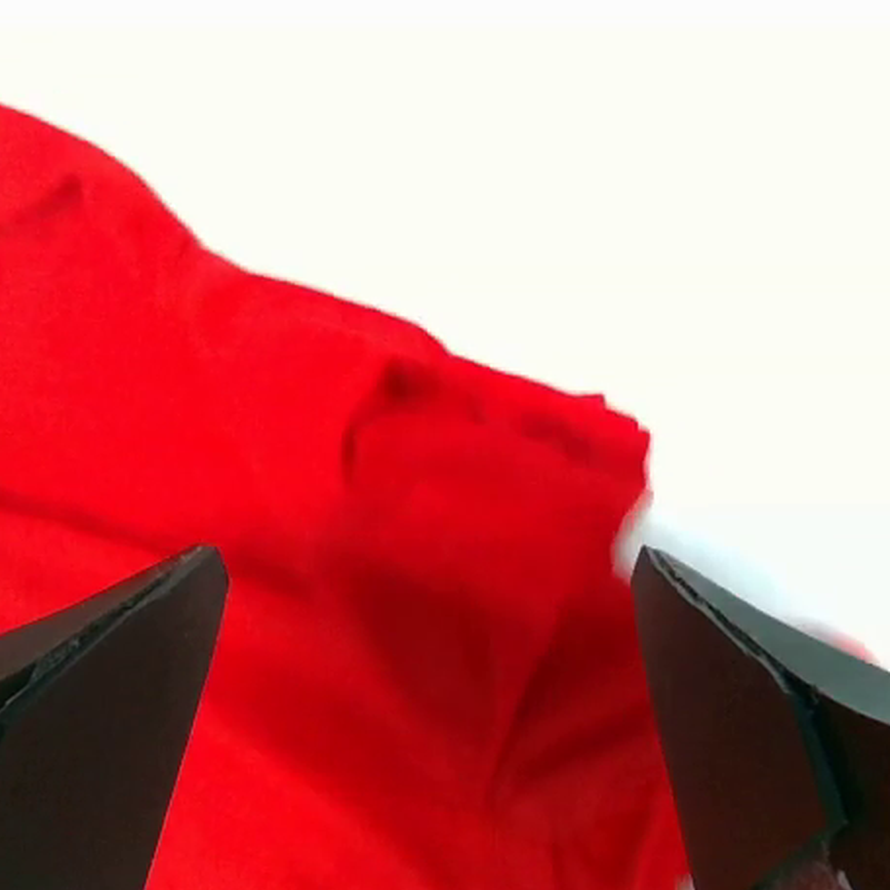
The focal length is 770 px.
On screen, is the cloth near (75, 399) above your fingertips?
yes
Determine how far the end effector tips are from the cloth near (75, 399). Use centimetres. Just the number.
15.9
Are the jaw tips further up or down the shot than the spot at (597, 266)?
down
